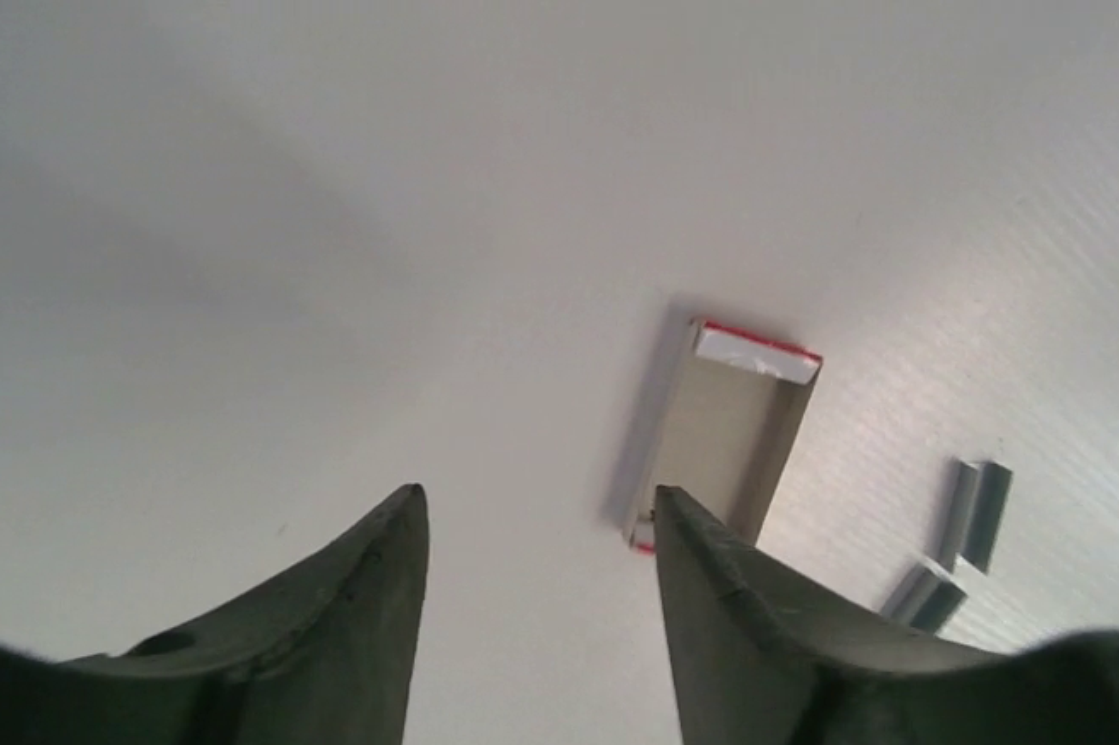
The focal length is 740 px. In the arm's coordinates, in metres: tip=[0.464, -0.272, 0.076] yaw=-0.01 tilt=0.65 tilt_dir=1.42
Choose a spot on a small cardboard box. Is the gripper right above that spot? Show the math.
Small cardboard box: pixel (742, 374)
Where the gripper would land: (518, 427)
Gap right in the picture ≈ 0.065 m
Gap up in the picture ≈ 0.015 m
Picture right, in the arm's axes = (cos(yaw), sin(yaw)) = (cos(-0.01), sin(-0.01)) = (1.000, -0.010)
Picture up, in the arm's axes = (-sin(yaw), cos(yaw)) = (0.010, 1.000)
Move = gap right · picture right + gap up · picture up = 0.065 · (1.000, -0.010) + 0.015 · (0.010, 1.000) = (0.065, 0.014) m
Goal = tip + move = (0.464, -0.272) + (0.065, 0.014) = (0.529, -0.258) m
Length of the move = √(0.065² + 0.014²) = 0.066 m
Lined up (within 0.02 m)? 0.066 ≥ 0.02, so no
